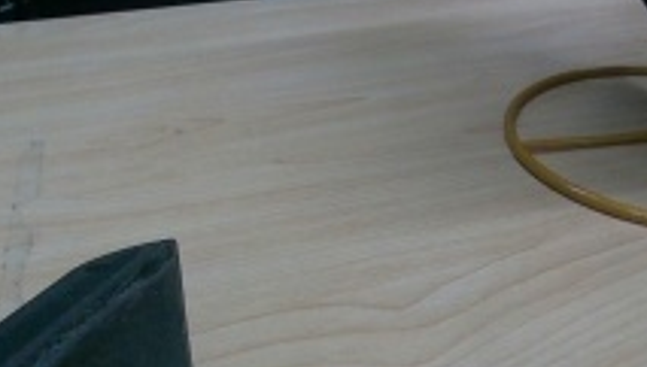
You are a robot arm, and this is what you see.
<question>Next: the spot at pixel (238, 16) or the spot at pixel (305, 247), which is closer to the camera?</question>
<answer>spot at pixel (305, 247)</answer>
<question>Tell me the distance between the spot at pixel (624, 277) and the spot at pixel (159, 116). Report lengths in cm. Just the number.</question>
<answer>23.7</answer>
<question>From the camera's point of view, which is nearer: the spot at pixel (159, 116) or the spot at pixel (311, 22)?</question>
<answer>spot at pixel (159, 116)</answer>
